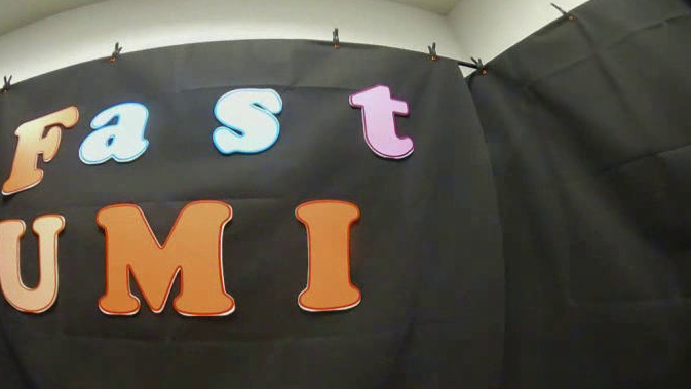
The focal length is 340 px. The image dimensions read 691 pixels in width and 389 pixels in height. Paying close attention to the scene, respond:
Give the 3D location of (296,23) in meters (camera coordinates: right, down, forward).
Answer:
(-0.216, -1.028, 1.476)

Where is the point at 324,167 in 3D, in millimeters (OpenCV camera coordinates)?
(-56, -85, 912)

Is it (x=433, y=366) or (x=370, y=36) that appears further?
(x=370, y=36)

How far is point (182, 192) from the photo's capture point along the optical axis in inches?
30.70

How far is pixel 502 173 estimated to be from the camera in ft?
3.347

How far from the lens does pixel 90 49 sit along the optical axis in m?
1.111

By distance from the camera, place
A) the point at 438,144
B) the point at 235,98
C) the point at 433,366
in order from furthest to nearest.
the point at 438,144 > the point at 235,98 > the point at 433,366

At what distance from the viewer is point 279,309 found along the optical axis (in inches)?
29.66

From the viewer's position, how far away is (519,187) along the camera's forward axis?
946 mm

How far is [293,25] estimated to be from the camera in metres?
1.466

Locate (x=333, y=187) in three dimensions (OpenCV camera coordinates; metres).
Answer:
(-0.033, -0.023, 0.900)

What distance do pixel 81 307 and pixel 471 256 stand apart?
1.116 meters

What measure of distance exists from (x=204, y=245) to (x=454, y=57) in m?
1.351

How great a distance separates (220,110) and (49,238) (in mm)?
637

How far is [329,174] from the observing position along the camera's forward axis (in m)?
0.909

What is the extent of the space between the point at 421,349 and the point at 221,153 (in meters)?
0.833

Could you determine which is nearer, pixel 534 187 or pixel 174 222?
pixel 174 222

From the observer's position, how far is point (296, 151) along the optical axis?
90.6 cm

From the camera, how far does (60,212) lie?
2.079 ft

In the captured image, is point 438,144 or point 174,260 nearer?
point 174,260

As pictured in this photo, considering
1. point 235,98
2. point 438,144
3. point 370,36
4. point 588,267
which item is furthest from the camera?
point 370,36

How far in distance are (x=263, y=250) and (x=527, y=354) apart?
32.17 inches

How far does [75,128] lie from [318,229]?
0.814m
